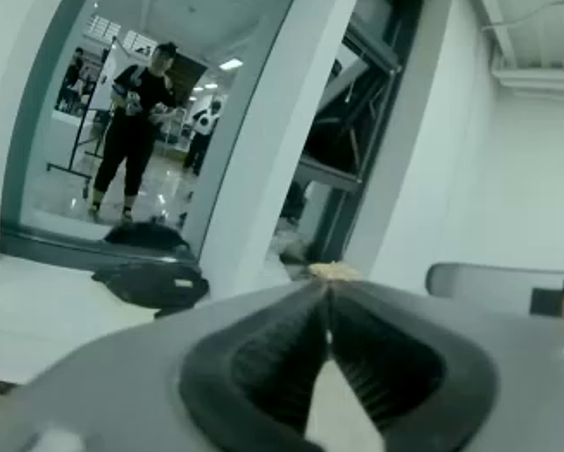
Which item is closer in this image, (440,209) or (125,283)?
(125,283)

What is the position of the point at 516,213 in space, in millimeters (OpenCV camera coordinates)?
(2023, 11, 1769)

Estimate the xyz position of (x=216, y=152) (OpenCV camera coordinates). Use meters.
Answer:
(-0.313, -0.332, 1.173)

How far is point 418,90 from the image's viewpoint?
1.16 metres

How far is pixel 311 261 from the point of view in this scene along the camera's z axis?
1.57 meters

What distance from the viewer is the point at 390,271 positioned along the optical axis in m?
1.49

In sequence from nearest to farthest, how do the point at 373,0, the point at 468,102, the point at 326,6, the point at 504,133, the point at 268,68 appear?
the point at 326,6, the point at 268,68, the point at 373,0, the point at 468,102, the point at 504,133

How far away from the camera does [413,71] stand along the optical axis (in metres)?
1.17

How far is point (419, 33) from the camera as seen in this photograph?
112.2cm

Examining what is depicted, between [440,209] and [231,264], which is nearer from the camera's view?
[231,264]

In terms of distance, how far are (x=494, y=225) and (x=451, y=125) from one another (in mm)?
1201

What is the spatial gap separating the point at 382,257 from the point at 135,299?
114.1 centimetres

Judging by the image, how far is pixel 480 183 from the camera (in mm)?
2006

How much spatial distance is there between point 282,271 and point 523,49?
2688mm

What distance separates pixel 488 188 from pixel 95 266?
2.81m

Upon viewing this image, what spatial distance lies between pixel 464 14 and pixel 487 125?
43.26 inches

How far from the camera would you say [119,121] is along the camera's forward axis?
5.681 feet

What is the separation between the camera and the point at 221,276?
98.3cm

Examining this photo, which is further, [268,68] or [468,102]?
[468,102]

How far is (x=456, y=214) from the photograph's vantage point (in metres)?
1.88

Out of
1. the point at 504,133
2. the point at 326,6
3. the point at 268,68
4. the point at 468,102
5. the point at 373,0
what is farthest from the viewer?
the point at 504,133

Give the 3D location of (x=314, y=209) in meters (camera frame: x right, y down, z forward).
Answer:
(0.207, -0.100, 1.645)

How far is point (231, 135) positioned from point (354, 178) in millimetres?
722
